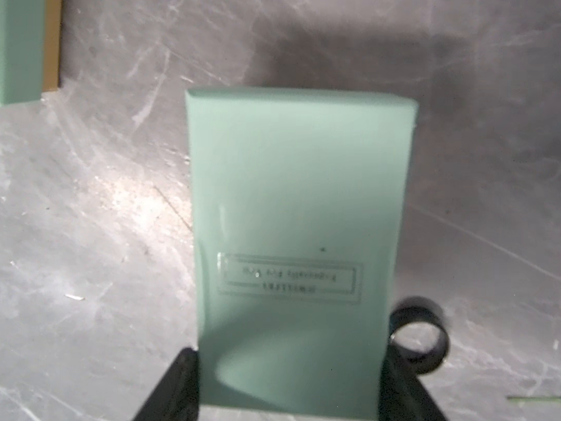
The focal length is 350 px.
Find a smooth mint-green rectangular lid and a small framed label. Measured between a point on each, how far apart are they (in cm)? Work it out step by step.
Smooth mint-green rectangular lid: pixel (312, 218), depth ≈ 7.8 cm
Small framed label: pixel (319, 280), depth ≈ 8.1 cm
Gap across the image ≈ 1.4 cm
Depth gap = 8.1 - 7.8 = 0.3 cm
Straight-line distance = √(gap across the image² + depth gap²) = √(1.4² + 0.3²) = 1.4 cm
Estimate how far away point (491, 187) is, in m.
0.12
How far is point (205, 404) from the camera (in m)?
0.09
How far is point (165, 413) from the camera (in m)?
0.07
